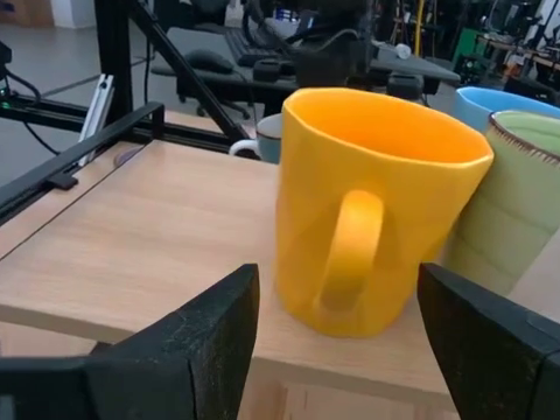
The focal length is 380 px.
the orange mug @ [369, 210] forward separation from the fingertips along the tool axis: 1.9 centimeters
